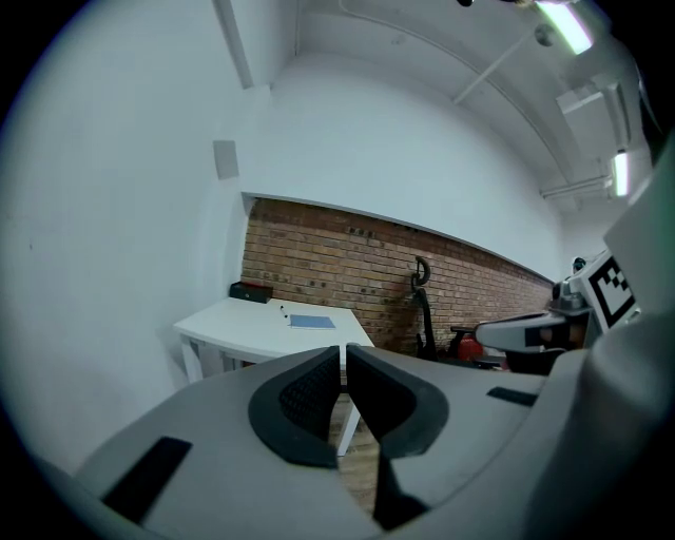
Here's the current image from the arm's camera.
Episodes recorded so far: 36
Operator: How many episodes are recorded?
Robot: 36 episodes
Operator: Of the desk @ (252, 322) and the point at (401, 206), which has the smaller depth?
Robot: the desk @ (252, 322)
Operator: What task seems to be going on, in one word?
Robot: Unclear
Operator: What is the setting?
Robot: It is an indoor room with white walls and a section of exposed brick.
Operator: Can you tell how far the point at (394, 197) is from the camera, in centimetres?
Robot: 98.6 cm
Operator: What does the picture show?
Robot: A wide-angle view past a gripper's jaws shows a white table with a flat blue item, a pen-like object and a dark box on it, in front of a brick wall.
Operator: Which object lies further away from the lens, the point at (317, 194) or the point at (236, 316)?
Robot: the point at (317, 194)
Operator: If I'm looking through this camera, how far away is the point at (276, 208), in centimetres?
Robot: 102.7 cm
